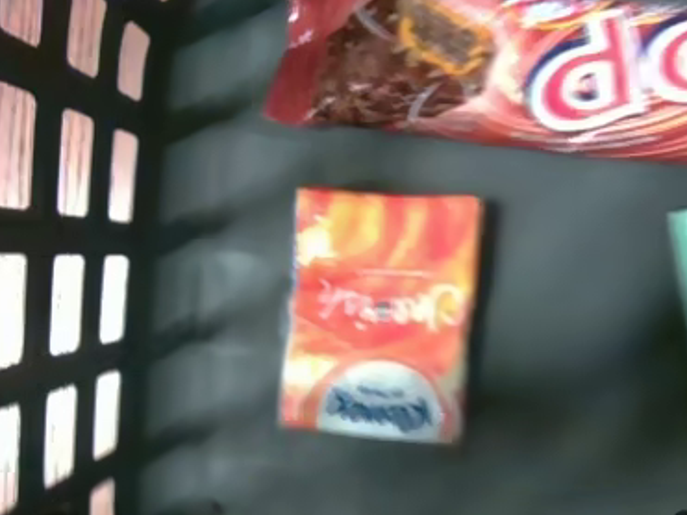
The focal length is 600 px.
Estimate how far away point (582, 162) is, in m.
0.190
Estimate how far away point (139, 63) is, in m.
0.172
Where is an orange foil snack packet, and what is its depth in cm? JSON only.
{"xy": [386, 247], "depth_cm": 16.8}
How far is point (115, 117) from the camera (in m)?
0.164
